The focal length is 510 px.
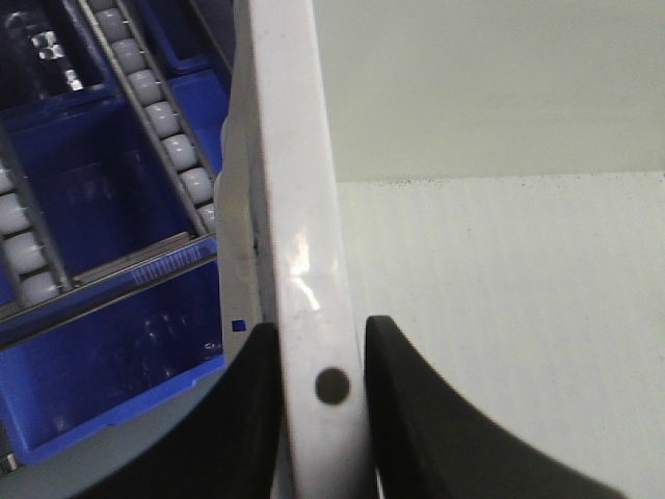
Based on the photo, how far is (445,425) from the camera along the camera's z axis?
0.245 feet

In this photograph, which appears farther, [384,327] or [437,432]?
[384,327]

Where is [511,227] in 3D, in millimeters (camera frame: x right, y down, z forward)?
(133, -1, 354)

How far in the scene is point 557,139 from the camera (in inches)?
13.37

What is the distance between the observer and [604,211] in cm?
37.4

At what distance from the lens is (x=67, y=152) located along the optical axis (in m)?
0.894

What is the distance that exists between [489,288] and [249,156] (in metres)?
0.249

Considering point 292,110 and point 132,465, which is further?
point 292,110

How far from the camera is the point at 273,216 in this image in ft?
0.334

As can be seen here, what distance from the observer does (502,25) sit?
231mm

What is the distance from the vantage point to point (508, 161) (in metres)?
0.351

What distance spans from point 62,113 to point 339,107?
0.698m

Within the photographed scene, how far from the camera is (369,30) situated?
8.93 inches

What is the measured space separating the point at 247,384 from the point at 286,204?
0.036 m

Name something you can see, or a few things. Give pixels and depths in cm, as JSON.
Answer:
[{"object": "roller shelf track", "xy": [167, 135], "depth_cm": 44.5}]

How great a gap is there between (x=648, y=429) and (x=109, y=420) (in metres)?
0.624

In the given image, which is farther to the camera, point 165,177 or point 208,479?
point 165,177

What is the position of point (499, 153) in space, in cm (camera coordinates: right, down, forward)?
(11.9, -5.0, 34.1)
